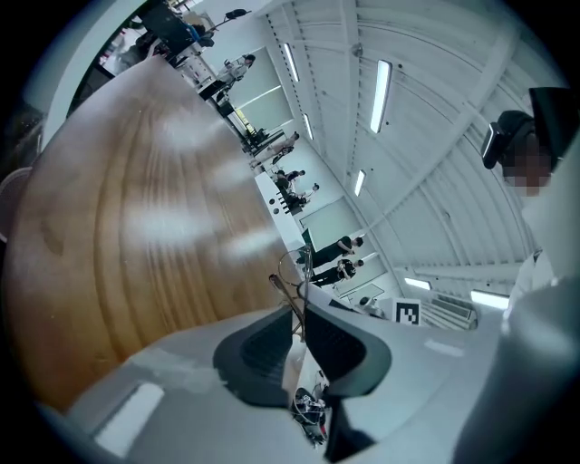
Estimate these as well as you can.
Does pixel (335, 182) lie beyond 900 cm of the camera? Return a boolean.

false

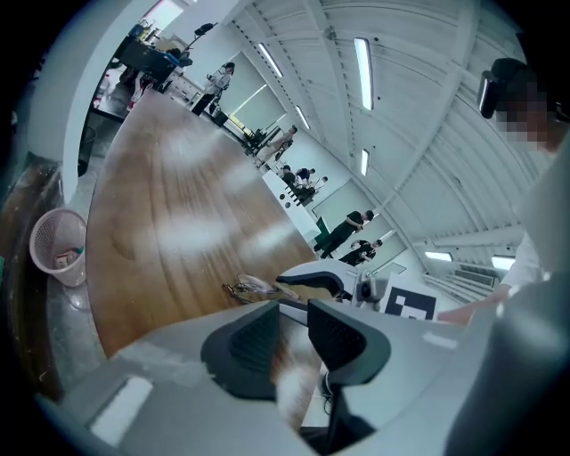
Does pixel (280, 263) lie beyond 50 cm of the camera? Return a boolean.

false

